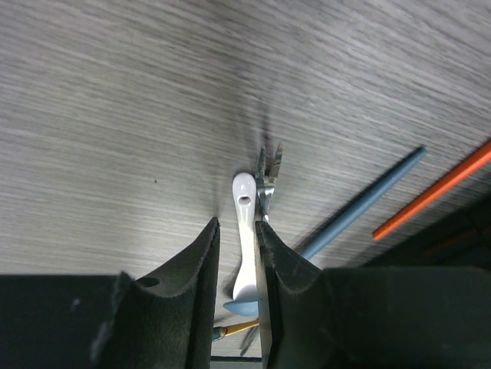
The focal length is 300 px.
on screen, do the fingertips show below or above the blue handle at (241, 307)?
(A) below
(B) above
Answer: (B)
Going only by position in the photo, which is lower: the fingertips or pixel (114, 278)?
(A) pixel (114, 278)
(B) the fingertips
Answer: (A)
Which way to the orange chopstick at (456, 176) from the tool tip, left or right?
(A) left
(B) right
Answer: (B)
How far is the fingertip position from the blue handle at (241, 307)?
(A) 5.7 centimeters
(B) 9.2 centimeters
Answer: (B)
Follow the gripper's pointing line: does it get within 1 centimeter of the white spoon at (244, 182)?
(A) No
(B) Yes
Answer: (A)
